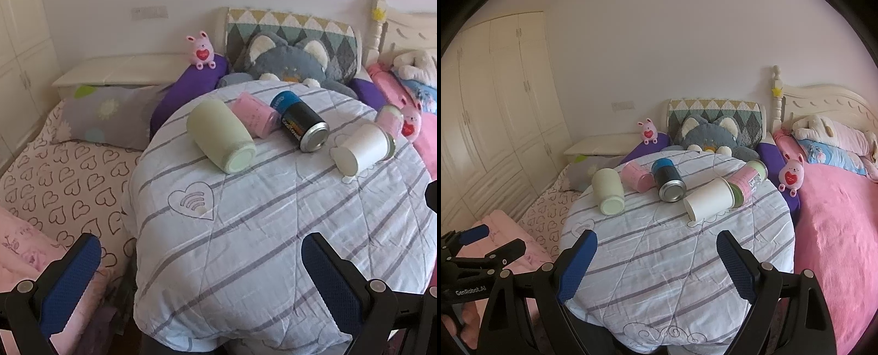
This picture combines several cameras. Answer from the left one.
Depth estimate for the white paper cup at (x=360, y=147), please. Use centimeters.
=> 32.7 centimeters.
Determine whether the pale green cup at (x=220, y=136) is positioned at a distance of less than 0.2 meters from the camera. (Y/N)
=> N.
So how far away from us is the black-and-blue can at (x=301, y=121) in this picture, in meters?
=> 0.371 meters.
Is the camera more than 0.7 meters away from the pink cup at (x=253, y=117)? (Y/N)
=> N.
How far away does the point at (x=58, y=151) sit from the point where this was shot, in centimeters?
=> 104.5 centimeters.
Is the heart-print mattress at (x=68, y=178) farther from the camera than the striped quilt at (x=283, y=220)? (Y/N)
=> Y.
